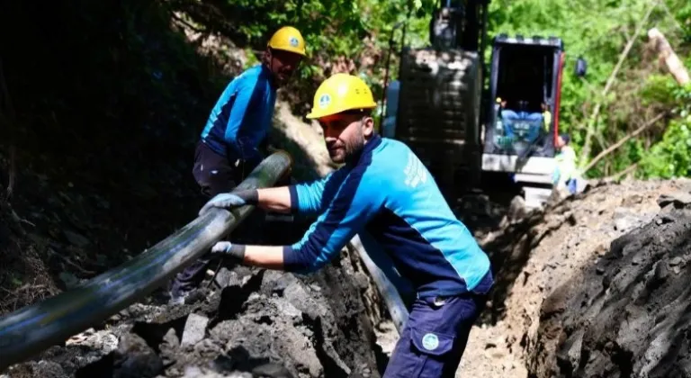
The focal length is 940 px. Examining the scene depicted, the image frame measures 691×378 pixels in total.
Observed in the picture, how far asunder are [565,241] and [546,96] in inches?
365

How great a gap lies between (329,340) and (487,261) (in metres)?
1.46

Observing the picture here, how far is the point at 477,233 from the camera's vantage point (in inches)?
607

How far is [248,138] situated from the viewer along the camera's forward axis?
6.68 m

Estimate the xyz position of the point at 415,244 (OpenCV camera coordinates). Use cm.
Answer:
(32, 26, 437)

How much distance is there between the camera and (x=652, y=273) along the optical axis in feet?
20.2

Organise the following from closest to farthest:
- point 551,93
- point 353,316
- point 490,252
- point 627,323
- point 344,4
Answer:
point 627,323 → point 353,316 → point 344,4 → point 490,252 → point 551,93

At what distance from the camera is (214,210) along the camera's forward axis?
4574 millimetres

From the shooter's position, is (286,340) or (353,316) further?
(353,316)

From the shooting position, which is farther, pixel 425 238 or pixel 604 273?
pixel 604 273

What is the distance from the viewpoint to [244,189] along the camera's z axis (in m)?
5.17

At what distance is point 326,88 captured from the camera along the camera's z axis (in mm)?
4375

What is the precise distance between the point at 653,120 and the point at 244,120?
22200 mm

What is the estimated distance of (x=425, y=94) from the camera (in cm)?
1650

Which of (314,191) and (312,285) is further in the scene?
(312,285)

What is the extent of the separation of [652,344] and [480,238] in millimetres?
10052

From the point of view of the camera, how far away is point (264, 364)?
426 centimetres

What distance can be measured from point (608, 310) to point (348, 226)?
2.74 m

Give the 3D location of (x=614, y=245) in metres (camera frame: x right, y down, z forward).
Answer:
(2.19, 0.46, 7.66)

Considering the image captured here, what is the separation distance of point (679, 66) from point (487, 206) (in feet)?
20.5

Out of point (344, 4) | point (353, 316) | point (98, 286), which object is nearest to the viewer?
point (98, 286)

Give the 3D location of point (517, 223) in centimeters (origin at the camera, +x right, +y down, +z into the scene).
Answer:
(258, 52, 1412)

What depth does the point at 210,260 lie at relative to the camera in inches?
235
